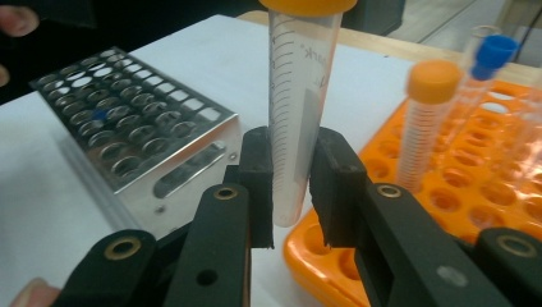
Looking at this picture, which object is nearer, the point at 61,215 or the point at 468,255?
the point at 468,255

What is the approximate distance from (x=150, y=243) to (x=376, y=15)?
1819mm

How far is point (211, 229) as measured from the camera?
60 mm

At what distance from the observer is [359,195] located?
0.078 metres

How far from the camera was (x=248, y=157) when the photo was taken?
0.083m

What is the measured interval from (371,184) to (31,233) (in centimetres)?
30.2

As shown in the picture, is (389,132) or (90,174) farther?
(90,174)

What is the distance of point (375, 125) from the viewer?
29.6 centimetres

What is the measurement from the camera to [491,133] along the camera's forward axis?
7.96 inches

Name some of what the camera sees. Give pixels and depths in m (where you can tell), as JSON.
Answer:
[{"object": "orange rack", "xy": [486, 211], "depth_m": 0.162}, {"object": "orange cap", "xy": [308, 5]}]

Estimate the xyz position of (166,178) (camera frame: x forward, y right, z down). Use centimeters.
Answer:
(20.0, -7.5, 1.8)

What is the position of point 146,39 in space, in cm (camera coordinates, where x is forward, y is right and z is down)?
(64.8, -29.2, -26.8)

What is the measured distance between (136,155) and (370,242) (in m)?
0.171

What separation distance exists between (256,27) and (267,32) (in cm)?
3.7

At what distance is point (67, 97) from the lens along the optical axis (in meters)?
0.266

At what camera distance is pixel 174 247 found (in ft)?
0.222

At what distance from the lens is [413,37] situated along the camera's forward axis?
1.845 meters

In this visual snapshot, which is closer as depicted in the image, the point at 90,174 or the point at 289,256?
the point at 289,256
